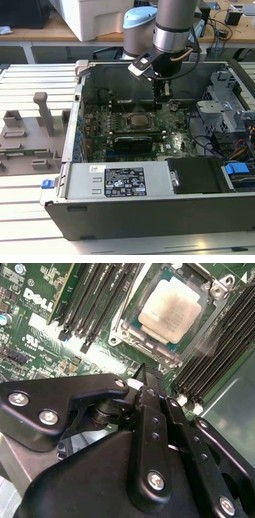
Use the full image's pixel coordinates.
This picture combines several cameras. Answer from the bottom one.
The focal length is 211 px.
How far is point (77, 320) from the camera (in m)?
0.185
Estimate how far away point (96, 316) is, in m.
0.185
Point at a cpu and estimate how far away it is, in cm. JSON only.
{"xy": [169, 310], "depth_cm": 17.8}
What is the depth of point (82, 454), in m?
0.071
